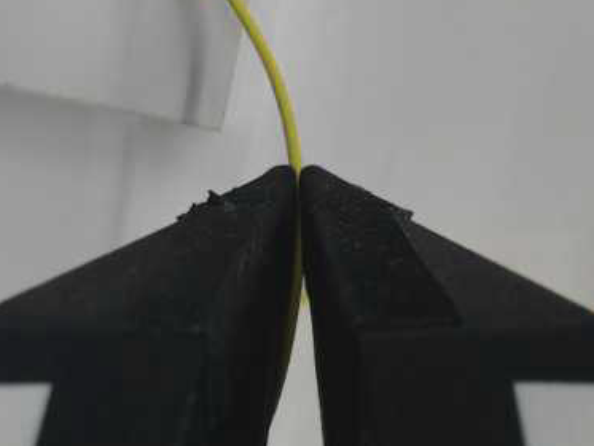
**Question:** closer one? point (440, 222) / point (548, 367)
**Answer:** Point (548, 367), I think.

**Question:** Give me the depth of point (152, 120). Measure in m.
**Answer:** Approximately 0.208 m.

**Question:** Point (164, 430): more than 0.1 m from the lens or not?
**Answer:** No.

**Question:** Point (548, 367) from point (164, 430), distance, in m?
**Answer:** Just about 0.028 m.

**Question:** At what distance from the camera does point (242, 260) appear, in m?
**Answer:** Looks like 0.102 m.

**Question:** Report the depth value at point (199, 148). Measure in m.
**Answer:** 0.209 m.

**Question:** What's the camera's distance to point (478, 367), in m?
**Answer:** About 0.074 m.

